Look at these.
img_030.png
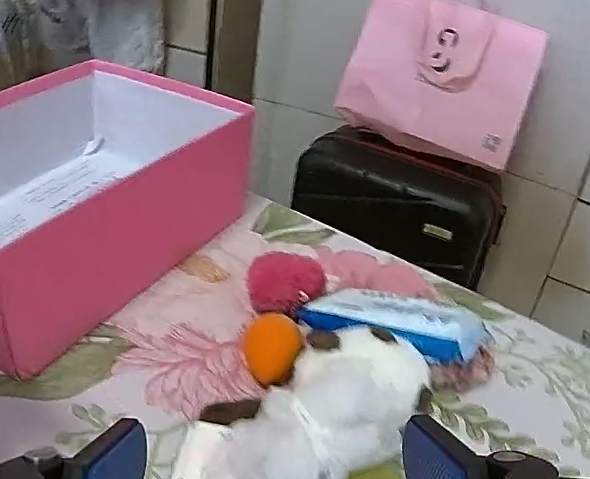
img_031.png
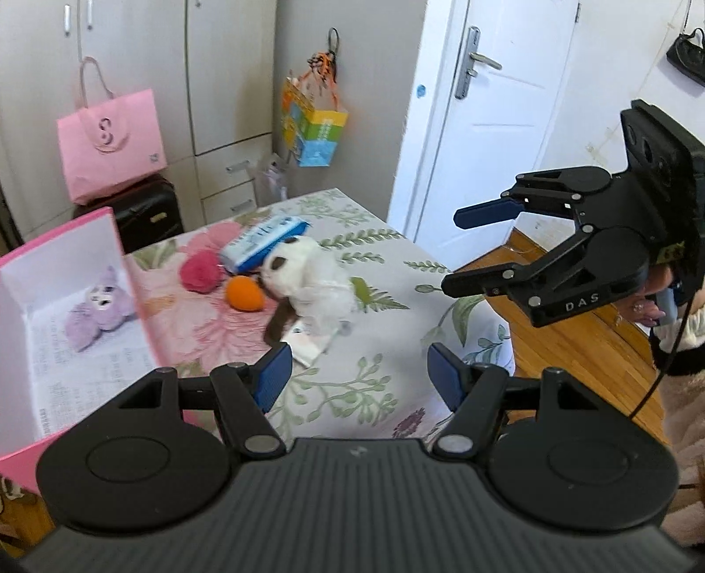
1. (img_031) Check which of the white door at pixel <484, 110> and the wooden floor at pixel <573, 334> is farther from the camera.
wooden floor
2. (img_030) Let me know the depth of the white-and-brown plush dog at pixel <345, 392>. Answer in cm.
30.1
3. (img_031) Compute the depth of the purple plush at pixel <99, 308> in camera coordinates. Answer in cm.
30.1
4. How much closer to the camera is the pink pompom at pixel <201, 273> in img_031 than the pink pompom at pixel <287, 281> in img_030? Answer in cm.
7.2
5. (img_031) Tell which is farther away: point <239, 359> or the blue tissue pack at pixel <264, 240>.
blue tissue pack at pixel <264, 240>
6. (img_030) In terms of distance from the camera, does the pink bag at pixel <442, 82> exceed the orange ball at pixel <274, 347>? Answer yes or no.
Yes
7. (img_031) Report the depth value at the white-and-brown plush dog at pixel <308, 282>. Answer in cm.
34.2
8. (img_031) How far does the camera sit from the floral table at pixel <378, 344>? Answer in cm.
37.5
